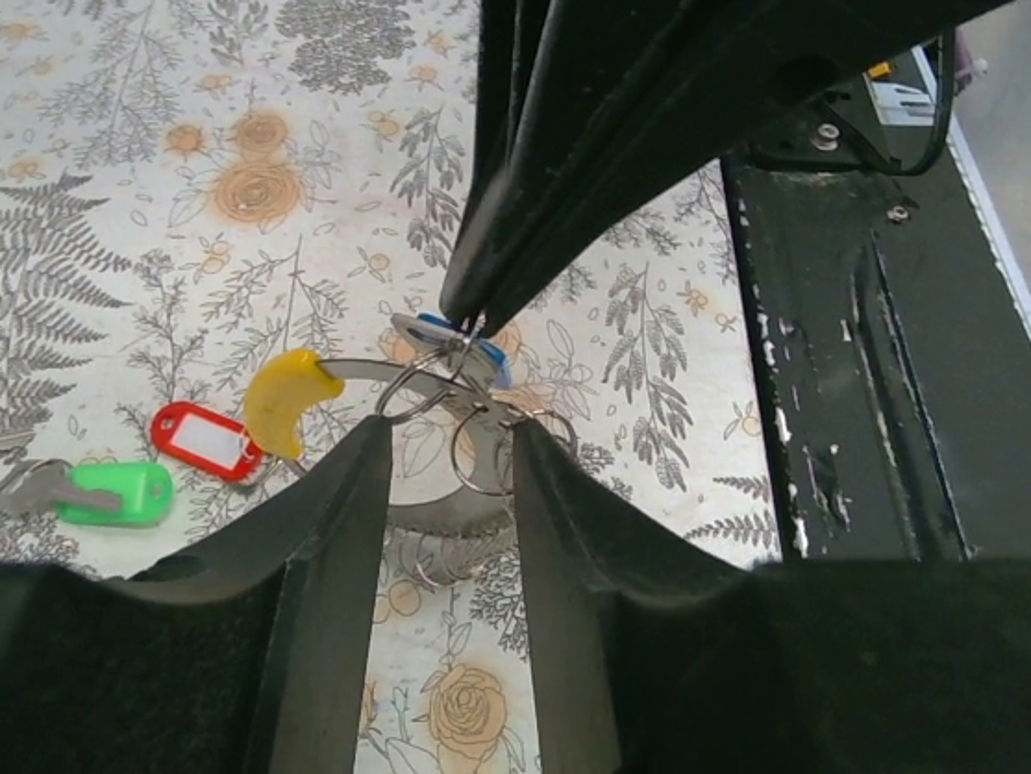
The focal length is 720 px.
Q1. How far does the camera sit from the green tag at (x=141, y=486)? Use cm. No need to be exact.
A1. Roughly 27 cm.

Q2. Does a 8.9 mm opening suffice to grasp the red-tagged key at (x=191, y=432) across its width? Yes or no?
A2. No.

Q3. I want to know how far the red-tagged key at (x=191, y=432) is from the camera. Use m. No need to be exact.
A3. Roughly 0.28 m.

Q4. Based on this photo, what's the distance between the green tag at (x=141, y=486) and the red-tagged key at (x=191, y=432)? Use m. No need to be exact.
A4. Roughly 0.03 m.

